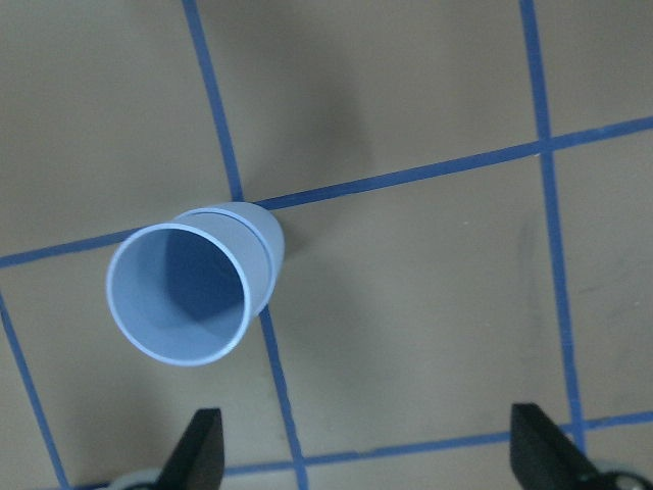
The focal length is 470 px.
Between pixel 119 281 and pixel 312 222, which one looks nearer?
pixel 119 281

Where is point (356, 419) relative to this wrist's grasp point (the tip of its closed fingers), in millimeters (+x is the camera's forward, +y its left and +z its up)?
(259, -13, -96)

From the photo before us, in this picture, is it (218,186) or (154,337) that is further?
(218,186)

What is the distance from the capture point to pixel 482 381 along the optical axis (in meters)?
0.400

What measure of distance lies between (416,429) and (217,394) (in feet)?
0.589

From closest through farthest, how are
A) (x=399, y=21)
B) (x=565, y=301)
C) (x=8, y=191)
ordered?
(x=399, y=21), (x=565, y=301), (x=8, y=191)

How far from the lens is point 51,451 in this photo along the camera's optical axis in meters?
0.461

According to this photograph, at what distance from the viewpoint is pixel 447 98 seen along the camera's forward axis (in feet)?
1.164

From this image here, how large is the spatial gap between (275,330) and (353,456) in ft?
0.449

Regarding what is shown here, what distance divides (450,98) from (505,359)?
8.50 inches

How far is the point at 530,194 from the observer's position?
1.195 feet

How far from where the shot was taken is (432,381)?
0.404 meters

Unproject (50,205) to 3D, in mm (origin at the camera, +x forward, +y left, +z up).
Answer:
(405, 238, 34)

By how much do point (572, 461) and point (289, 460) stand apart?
0.368 metres

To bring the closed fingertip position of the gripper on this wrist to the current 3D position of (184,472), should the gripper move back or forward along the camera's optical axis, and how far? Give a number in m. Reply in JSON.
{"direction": "back", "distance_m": 0.050}

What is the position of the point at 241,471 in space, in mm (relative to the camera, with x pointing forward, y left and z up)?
(443, 82, -211)

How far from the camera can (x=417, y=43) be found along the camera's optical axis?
0.349 metres

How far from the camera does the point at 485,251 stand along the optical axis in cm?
37.7

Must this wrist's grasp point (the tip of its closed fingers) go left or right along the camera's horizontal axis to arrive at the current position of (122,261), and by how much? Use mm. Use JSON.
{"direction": "left", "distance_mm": 126}

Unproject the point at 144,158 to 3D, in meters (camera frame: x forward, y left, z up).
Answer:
(0.388, 0.151, 0.071)

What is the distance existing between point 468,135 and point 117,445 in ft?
1.383

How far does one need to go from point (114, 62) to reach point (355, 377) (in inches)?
12.76

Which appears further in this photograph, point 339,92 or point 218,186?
point 218,186

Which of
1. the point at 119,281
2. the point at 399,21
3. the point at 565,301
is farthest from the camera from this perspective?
the point at 565,301

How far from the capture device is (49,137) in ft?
1.287

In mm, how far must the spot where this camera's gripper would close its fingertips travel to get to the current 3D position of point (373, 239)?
233

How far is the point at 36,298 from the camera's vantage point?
1.399ft
